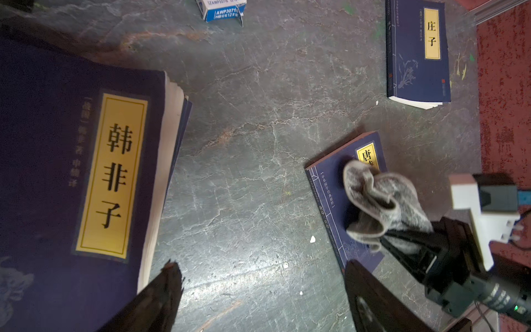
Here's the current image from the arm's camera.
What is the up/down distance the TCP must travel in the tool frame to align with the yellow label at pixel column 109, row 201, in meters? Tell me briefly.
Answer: 0.016 metres up in the tool frame.
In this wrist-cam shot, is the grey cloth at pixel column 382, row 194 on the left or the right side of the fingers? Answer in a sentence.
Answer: It's right for the grey cloth.
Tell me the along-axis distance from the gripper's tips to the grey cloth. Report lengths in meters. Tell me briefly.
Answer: Around 0.131 metres forward.
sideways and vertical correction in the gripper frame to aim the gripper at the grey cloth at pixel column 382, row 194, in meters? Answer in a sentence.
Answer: Go 0.150 metres right and 0.049 metres down.
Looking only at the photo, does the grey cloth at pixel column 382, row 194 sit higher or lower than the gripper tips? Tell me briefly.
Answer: The grey cloth at pixel column 382, row 194 is higher in the photo.
